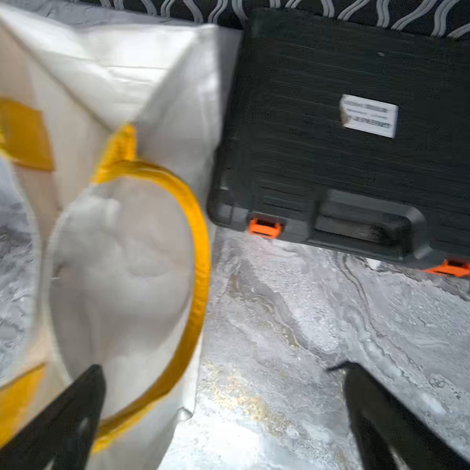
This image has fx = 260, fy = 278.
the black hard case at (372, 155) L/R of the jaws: Right
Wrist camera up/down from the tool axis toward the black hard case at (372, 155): Up
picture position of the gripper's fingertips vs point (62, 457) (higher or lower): Higher
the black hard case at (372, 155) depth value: 318 millimeters
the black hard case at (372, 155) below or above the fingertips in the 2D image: Above
